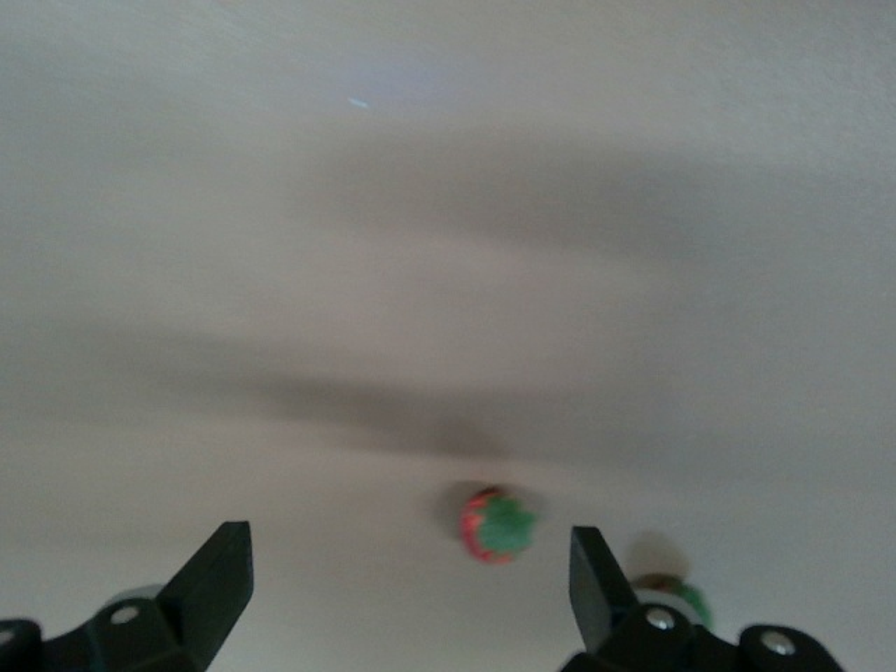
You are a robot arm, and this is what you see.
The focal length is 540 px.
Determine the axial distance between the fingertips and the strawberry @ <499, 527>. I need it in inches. Around 2.5 in
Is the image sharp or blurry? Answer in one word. Blurry
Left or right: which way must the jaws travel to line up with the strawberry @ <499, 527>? Right
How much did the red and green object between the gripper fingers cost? I can't tell its price from the photo.
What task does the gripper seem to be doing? Reaching for a strawberry-like object
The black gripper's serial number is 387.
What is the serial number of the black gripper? The black gripper's serial number is 387.
